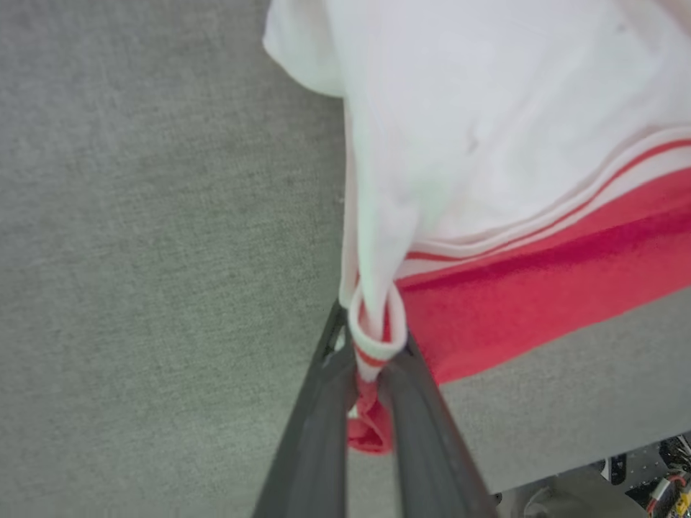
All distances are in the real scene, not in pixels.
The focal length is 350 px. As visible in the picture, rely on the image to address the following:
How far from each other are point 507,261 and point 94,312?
0.477 ft

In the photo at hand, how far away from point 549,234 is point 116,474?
0.193 meters

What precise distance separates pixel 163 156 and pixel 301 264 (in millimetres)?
56

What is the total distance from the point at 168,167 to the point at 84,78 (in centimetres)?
3.7

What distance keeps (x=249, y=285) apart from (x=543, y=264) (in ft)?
0.344

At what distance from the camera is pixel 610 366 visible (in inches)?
6.02

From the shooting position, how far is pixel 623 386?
0.516 feet

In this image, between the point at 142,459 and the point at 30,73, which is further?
the point at 142,459

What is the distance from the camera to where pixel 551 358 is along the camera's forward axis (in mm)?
148

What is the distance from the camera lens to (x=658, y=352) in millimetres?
153

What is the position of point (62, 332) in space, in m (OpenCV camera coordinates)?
(-0.098, 0.025, 0.125)

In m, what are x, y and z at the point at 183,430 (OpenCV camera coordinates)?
(-0.064, 0.068, 0.143)

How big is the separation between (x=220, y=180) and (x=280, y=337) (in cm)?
5.9

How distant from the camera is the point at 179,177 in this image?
0.116m

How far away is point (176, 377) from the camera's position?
13.5 cm

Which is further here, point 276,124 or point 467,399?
point 467,399

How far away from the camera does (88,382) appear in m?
0.132

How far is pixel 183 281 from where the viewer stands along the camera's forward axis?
124 millimetres

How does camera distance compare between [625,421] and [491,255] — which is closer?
[491,255]

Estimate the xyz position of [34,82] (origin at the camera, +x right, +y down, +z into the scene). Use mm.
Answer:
(-98, -56, 110)

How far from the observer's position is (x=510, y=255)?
0.404 feet
